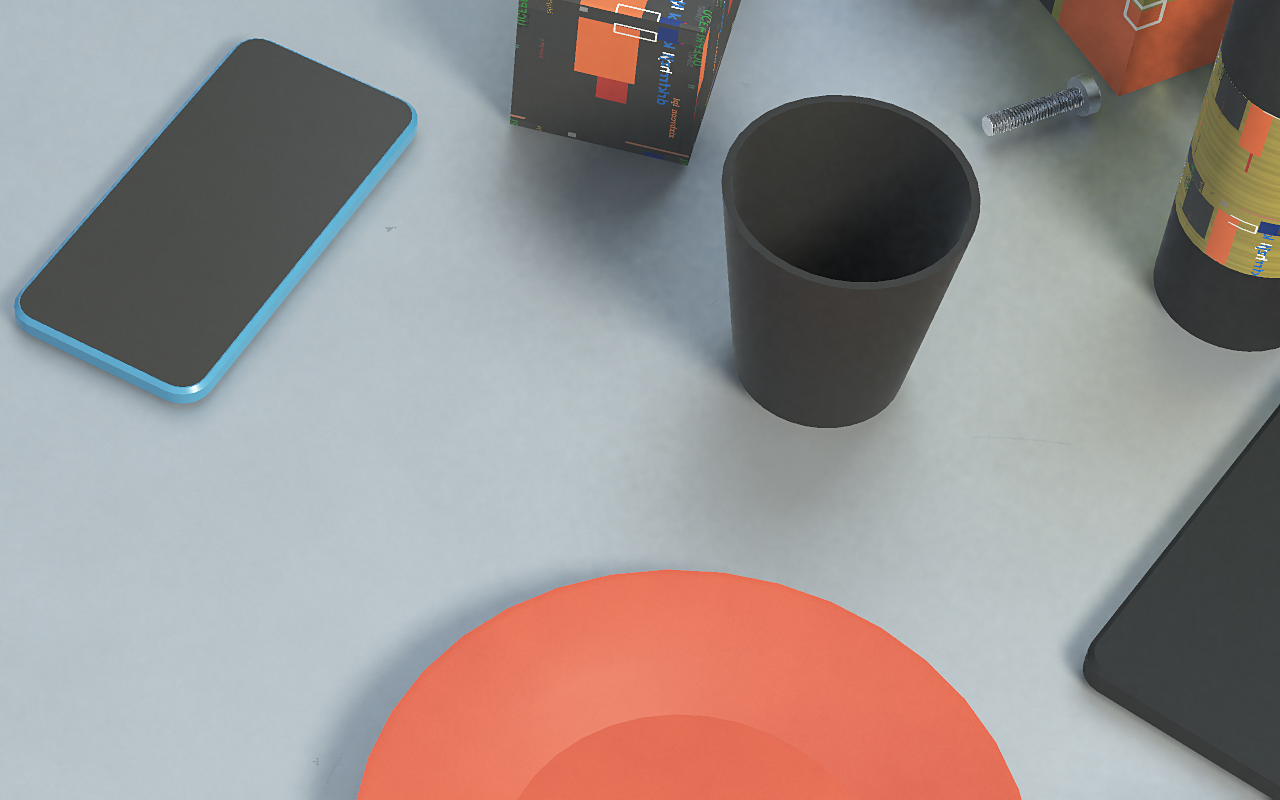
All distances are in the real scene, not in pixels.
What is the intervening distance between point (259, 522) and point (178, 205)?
0.135 meters

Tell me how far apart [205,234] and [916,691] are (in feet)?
0.987

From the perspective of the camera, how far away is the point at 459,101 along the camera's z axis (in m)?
1.260

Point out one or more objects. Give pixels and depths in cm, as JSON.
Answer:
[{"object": "phone", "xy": [216, 220], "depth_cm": 120.4}]

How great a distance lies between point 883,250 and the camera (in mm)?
1188

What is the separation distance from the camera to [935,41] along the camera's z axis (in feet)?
4.258

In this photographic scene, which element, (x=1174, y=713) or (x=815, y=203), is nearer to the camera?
(x=1174, y=713)

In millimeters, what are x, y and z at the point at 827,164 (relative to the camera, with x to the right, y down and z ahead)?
(63, -80, 1170)

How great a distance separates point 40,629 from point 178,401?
0.100 m

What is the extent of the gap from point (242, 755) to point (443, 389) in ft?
0.526

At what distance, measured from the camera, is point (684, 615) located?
1.106 meters

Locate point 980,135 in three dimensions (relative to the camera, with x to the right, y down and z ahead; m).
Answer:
(0.125, -0.097, 1.270)

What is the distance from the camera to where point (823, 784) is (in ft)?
3.558

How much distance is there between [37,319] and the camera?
1.170 m

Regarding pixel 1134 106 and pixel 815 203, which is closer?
pixel 815 203

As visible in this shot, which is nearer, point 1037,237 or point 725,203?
point 725,203

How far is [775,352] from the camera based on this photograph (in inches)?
45.19

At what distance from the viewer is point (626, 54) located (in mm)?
1212
